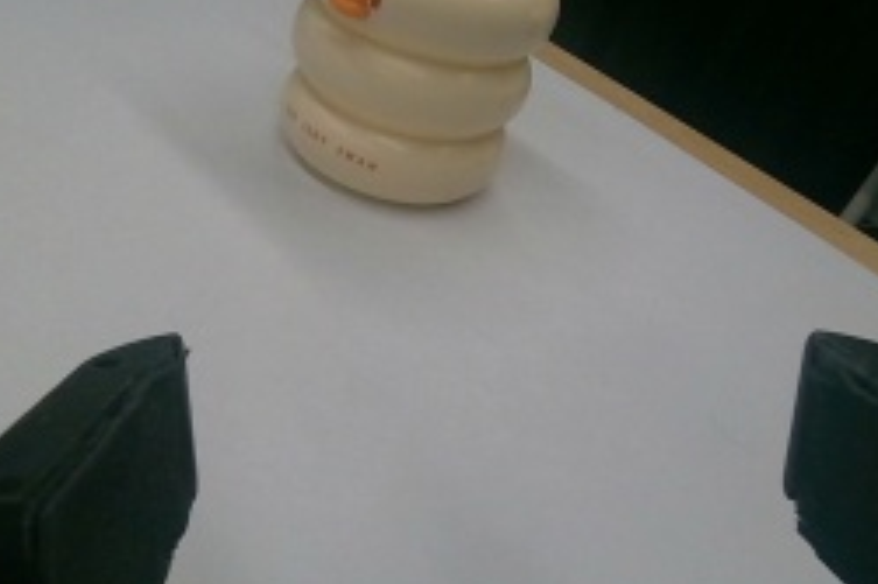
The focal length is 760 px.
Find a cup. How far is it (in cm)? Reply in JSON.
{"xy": [418, 54], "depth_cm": 28.3}
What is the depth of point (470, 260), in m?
0.315
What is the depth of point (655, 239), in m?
0.372
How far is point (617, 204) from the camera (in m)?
0.391
